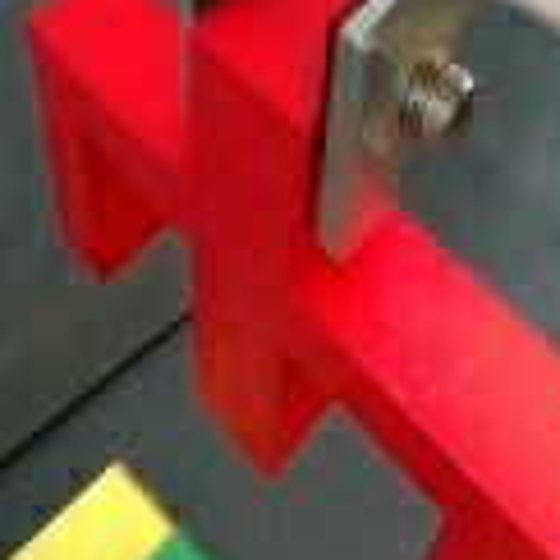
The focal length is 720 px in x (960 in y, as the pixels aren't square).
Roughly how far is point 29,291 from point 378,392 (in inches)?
14.96

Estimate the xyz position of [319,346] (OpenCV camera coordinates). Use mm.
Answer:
(8, 10, 151)

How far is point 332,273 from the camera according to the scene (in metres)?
0.154

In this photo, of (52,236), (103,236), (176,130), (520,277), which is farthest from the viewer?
(520,277)

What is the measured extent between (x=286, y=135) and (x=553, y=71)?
1.960 ft

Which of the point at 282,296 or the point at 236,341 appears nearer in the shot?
the point at 282,296

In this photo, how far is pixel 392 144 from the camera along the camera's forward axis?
123mm

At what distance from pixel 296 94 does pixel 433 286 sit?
47 mm

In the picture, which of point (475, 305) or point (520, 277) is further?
point (520, 277)

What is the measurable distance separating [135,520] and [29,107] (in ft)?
0.751

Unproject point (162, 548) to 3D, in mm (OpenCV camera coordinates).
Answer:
(-58, 99, 350)

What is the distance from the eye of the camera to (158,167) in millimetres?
167

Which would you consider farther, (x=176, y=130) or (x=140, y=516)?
(x=140, y=516)

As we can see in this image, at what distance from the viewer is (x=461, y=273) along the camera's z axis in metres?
0.157

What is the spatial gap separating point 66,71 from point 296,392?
3.30 inches

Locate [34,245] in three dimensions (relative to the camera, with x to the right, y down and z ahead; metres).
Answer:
(-0.166, -0.017, 0.478)

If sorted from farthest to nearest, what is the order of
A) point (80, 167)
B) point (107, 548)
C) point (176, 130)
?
point (107, 548), point (80, 167), point (176, 130)

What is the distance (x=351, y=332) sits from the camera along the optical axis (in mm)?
148

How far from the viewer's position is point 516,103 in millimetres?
666

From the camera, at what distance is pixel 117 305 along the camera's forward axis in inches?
20.48

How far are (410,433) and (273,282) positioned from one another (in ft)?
0.121

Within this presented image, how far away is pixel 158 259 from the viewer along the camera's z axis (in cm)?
55.1

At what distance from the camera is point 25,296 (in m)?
0.471
